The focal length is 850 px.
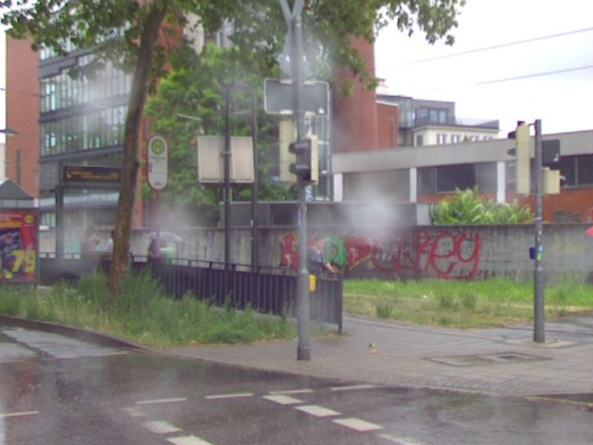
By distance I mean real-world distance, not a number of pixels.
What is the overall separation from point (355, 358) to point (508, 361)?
2.05m

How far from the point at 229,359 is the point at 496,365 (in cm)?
353

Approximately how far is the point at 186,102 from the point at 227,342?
1434 inches

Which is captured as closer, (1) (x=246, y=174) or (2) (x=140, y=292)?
(2) (x=140, y=292)

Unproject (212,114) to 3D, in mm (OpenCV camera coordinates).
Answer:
(-4630, -5853, 46930)

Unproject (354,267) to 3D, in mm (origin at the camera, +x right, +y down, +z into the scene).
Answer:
(1914, 1432, 27518)

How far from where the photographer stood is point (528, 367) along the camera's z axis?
1074cm

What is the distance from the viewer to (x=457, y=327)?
15.9 m

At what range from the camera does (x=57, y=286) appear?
21570 mm

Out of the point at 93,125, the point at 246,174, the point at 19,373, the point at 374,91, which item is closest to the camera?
the point at 374,91

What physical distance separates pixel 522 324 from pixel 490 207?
12.2 metres

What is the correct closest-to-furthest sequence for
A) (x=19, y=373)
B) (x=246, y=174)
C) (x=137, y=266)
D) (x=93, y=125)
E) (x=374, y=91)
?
(x=374, y=91), (x=246, y=174), (x=137, y=266), (x=19, y=373), (x=93, y=125)

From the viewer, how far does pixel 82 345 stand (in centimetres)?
1356

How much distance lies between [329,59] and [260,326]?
435 cm

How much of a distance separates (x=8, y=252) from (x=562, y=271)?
49.7ft

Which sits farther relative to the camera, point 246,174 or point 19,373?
point 19,373

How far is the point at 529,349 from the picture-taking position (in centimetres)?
1272

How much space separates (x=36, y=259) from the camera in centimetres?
2146

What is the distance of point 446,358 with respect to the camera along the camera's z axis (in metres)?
11.6

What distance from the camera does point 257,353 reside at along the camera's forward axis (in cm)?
1216

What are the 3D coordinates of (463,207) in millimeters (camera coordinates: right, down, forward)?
(5393, -475, 27065)

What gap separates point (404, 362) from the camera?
1126 centimetres

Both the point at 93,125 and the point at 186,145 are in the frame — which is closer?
the point at 186,145
